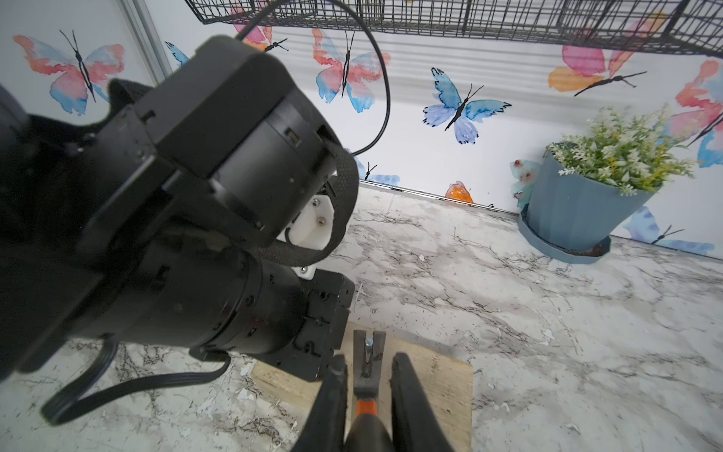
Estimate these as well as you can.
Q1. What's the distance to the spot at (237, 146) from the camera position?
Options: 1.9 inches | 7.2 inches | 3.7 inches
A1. 3.7 inches

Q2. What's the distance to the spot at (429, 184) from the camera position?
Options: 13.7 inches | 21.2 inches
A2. 21.2 inches

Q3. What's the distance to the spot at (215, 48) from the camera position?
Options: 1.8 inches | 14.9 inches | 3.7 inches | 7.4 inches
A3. 3.7 inches

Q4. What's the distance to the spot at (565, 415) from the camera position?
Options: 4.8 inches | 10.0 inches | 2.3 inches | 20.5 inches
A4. 10.0 inches

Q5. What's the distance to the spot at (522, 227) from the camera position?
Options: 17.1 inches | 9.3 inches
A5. 17.1 inches

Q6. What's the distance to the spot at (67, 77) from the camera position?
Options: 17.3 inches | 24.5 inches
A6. 17.3 inches

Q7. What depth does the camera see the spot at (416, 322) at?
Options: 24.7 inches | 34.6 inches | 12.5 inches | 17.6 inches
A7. 12.5 inches

